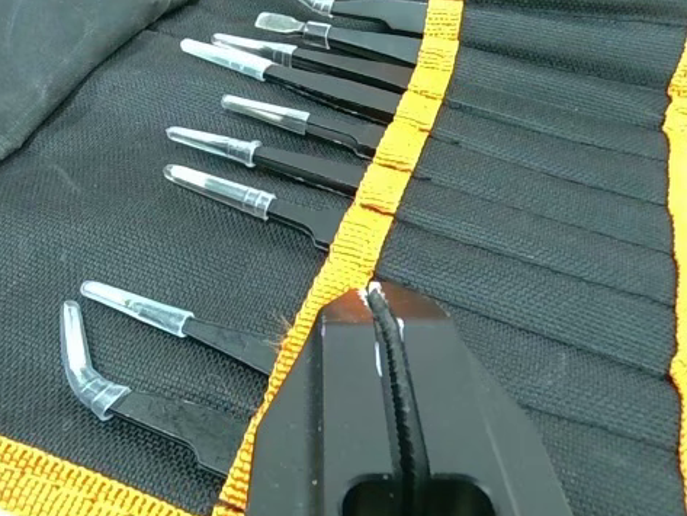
The z-distance from the camera to the surface at (13, 287) is 107 mm.
From the viewpoint of this photo, the surface at (44, 77) is 138 mm away.
As for the surface at (241, 435) and the surface at (221, 101), the farther away is the surface at (221, 101).
From where the picture was taken, the surface at (610, 218) is about 124 mm away.
In camera coordinates, the surface at (170, 44) has a depth of 156 mm.
The straight-line distance between the surface at (578, 332) and the surface at (221, 101) is 97 mm.
The surface at (578, 332) sits 107 mm from the camera.
Between the surface at (13, 287) and the surface at (170, 44), the distance is 84 mm.
